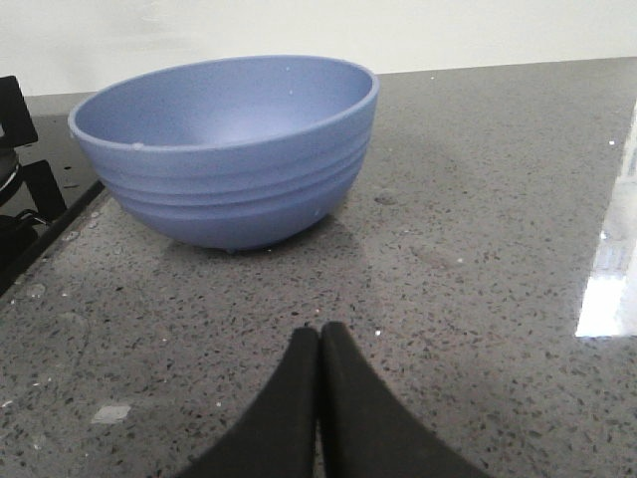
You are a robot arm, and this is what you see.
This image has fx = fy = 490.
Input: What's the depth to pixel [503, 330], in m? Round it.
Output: 0.19 meters.
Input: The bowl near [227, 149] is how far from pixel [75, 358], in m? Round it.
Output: 0.10 meters.
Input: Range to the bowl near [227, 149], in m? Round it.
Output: 0.18 meters.
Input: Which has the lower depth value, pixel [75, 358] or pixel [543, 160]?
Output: Pixel [75, 358].
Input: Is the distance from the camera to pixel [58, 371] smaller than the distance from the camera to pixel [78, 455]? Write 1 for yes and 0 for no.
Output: 0
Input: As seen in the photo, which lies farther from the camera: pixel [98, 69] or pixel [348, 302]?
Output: Pixel [98, 69].
